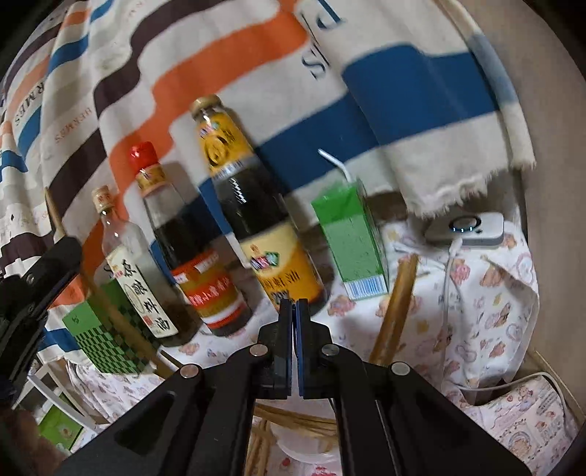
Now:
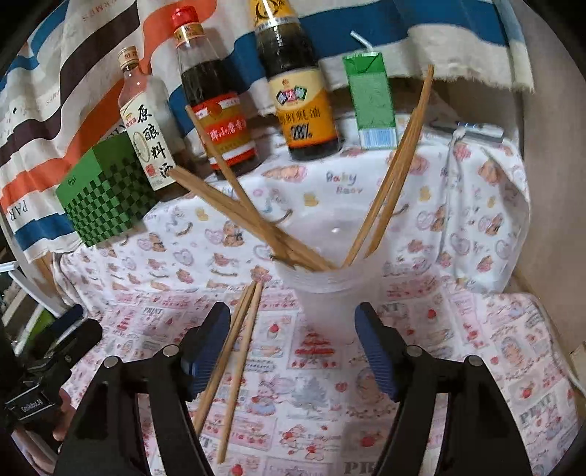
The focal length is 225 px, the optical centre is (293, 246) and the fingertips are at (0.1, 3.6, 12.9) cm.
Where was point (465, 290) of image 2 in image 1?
[470, 406]
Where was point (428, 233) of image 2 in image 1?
[431, 355]
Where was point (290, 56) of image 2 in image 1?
[253, 217]
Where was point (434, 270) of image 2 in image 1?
[441, 387]
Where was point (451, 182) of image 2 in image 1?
[450, 304]
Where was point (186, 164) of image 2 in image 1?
[180, 315]
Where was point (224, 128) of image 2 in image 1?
[206, 292]
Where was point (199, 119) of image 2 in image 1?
[179, 283]
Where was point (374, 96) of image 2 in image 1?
[354, 245]
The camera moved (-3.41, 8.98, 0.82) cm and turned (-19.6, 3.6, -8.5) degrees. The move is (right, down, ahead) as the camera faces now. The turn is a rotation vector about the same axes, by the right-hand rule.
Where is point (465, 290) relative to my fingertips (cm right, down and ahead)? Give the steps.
Match in image 1: (470, 406)
Lens distortion: too large to triangulate
Estimated depth ≈ 19.2 cm
Right of the camera ≈ 19.1 cm
Down from the camera ≈ 4.9 cm
Offset = (right, down, depth) - fingertips = (19.1, 4.9, 19.2) - (0.1, 3.6, 12.9) = (19.0, 1.3, 6.3) cm
Between the fingers? no
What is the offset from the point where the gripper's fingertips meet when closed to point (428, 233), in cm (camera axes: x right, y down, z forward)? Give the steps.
Match in image 1: (431, 355)
Lens distortion: too large to triangulate
Estimated depth ≈ 24.6 cm
Right of the camera ≈ 17.0 cm
Down from the camera ≈ -1.7 cm
Offset = (right, down, depth) - fingertips = (17.0, -1.7, 24.6) - (0.1, 3.6, 12.9) = (16.9, -5.3, 11.7) cm
Between the fingers? no
